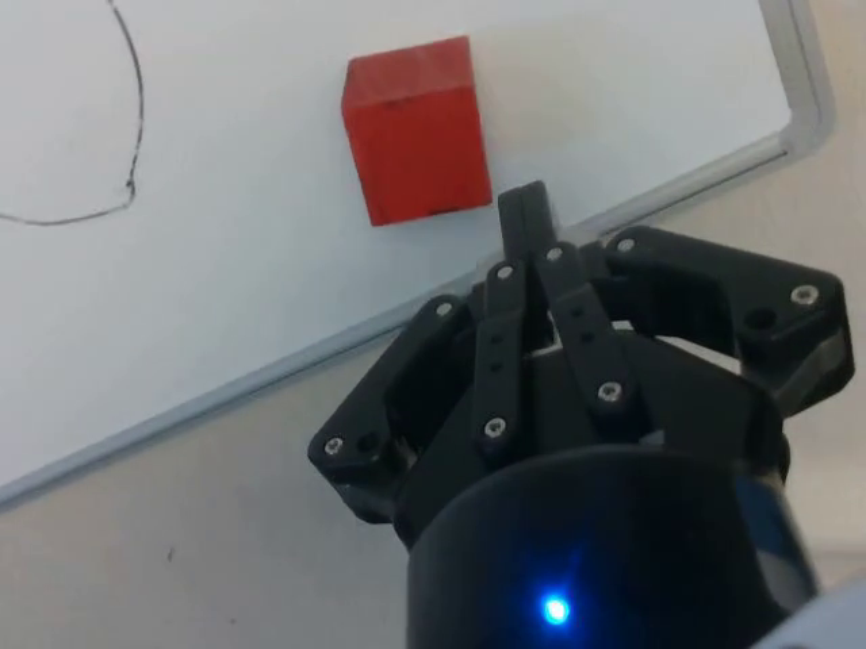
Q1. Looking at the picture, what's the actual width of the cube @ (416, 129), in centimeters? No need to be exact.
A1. Close to 5 cm.

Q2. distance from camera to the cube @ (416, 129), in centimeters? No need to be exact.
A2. 30 cm.

